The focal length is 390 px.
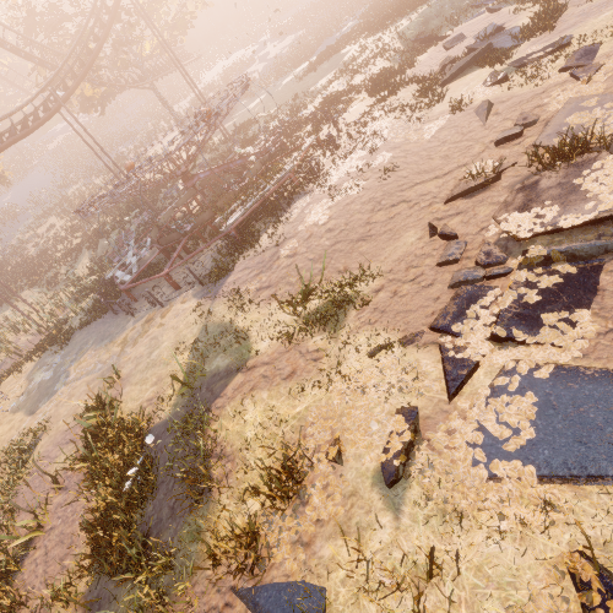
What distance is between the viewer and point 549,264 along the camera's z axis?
653cm

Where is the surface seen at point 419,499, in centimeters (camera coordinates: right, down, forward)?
(136, 236, 495)

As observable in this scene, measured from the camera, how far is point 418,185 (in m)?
10.6

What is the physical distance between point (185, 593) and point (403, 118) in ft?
49.0

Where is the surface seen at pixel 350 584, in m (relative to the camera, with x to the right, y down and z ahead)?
(0.47, 3.15, 4.53)

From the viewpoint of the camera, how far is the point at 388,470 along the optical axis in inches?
205

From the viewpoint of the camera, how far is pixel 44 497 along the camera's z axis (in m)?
8.69

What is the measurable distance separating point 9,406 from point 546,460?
19481 mm

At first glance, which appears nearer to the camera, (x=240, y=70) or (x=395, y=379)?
(x=395, y=379)

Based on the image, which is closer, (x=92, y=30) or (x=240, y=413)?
(x=240, y=413)

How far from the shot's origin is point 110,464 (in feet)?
28.0

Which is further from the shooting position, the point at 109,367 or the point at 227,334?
the point at 109,367

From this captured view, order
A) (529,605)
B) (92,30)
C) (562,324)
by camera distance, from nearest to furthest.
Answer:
(529,605) → (562,324) → (92,30)

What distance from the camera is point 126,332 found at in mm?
14715

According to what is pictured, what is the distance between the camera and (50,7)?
29546mm

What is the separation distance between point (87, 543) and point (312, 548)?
454 cm

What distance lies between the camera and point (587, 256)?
6.35 m

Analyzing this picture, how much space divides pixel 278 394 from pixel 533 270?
4.78m

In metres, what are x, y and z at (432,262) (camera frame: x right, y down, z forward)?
(2.52, -0.89, 8.23)

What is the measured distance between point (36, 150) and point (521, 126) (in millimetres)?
86954

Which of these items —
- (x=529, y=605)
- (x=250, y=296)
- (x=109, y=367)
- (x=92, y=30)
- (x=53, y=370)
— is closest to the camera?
(x=529, y=605)

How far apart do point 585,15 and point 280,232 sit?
11.4m

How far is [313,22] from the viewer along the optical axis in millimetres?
47661
